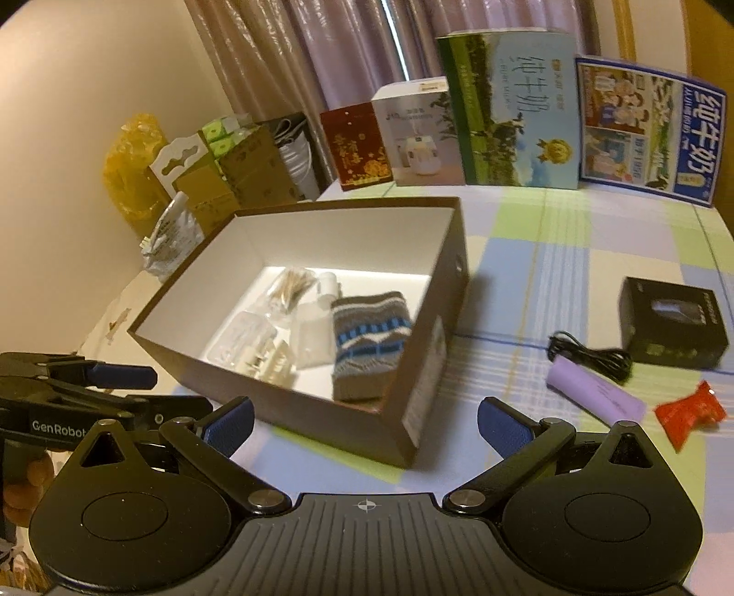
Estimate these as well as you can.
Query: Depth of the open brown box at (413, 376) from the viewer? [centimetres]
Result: about 24.4 cm
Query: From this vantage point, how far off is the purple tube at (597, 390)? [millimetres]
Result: about 251 mm
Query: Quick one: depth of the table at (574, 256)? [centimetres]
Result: about 38.7 cm
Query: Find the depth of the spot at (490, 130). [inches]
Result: about 18.3 in
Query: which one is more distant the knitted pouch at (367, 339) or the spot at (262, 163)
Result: the spot at (262, 163)
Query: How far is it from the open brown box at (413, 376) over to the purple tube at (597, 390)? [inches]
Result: about 6.8 in
